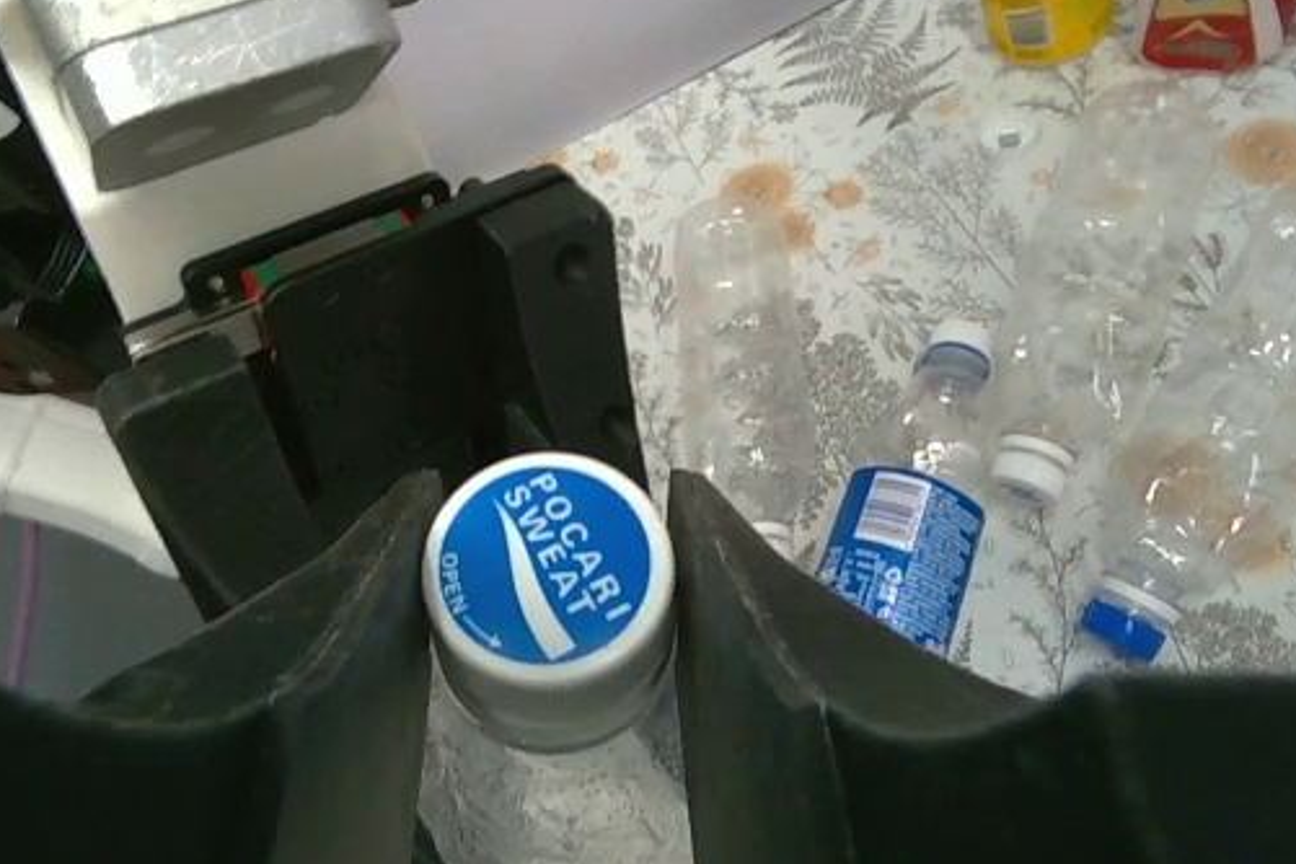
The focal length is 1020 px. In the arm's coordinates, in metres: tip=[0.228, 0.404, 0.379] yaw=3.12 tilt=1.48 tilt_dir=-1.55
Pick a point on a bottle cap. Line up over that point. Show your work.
Bottle cap: at (547, 554)
Where the gripper would land: (918, 858)
Offset right in the picture ~ 0.009 m, after correcting for the viewing angle (in raw pixels, the point is left of the landing spot)
Offset up in the picture ~ -0.021 m, after correcting for the viewing angle (in raw pixels, the point is above the landing spot)
Picture right, in the arm's axes = (cos(yaw), sin(yaw)) = (cos(3.12), sin(3.12)) = (-1.000, 0.022)
Picture up, in the arm's axes = (-sin(yaw), cos(yaw)) = (-0.022, -1.000)
Move = offset right * picture right + offset up * picture up = 0.009 * (-1.000, 0.022) + (-0.021) * (-0.022, -1.000) = (-0.009, 0.021) m
New position = tip + move = (0.228, 0.404) + (-0.009, 0.021) = (0.219, 0.425) m
Length of the move = sqrt((-0.009)**2 + 0.021**2) = 0.023 m
Lined up to begin with (within 0.02 m)? 0.023 >= 0.02, so no
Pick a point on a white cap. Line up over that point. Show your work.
White cap: at (1028, 469)
Where the gripper would land: (918, 858)
Offset right in the picture ~ 0.078 m
Offset up in the picture ~ 0.142 m
Picture right, in the arm's axes = (cos(yaw), sin(yaw)) = (cos(3.12), sin(3.12)) = (-1.000, 0.022)
Picture up, in the arm's axes = (-sin(yaw), cos(yaw)) = (-0.022, -1.000)
Move = offset right * picture right + offset up * picture up = 0.078 * (-1.000, 0.022) + 0.142 * (-0.022, -1.000) = (-0.081, -0.140) m
New position = tip + move = (0.228, 0.404) + (-0.081, -0.140) = (0.147, 0.264) m
Length of the move = sqrt((-0.081)**2 + (-0.140)**2) = 0.162 m
Lined up to begin with (within 0.02 m)? 0.162 >= 0.02, so no
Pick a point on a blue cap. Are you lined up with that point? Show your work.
Blue cap: at (1121, 627)
Where the gripper would land: (918, 858)
Offset right in the picture ~ 0.096 m
Offset up in the picture ~ 0.074 m
Picture right, in the arm's axes = (cos(yaw), sin(yaw)) = (cos(3.12), sin(3.12)) = (-1.000, 0.022)
Picture up, in the arm's axes = (-sin(yaw), cos(yaw)) = (-0.022, -1.000)
Move = offset right * picture right + offset up * picture up = 0.096 * (-1.000, 0.022) + 0.074 * (-0.022, -1.000) = (-0.098, -0.072) m
New position = tip + move = (0.228, 0.404) + (-0.098, -0.072) = (0.130, 0.332) m
Length of the move = sqrt((-0.098)**2 + (-0.072)**2) = 0.122 m
Lined up (within 0.02 m)? 0.122 >= 0.02, so no
